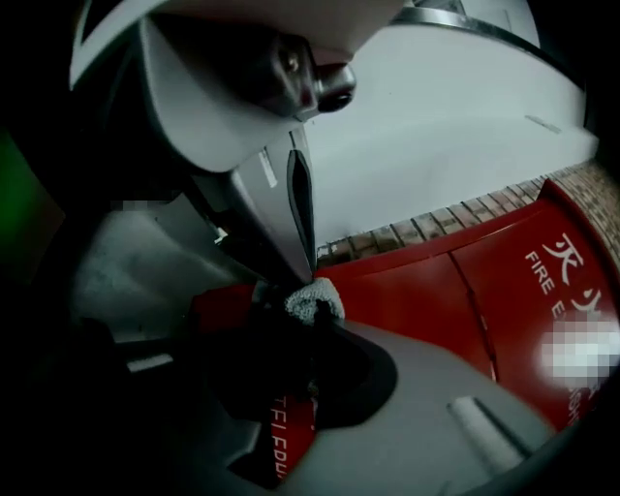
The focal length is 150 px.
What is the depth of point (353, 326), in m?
0.067
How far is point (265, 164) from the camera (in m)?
0.054
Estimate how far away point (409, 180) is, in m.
0.287
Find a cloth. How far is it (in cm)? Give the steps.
Position in the image: (315, 299)
Endpoints: (283, 307), (339, 297)
Size in the image = sqrt((339 - 283)**2 + (307 - 297)**2) = 57 px
Physical size ~ 3.3 cm
Distance from the camera = focal length * physical size / size in the image = 150 * 3.3 / 57 = 8.7 cm
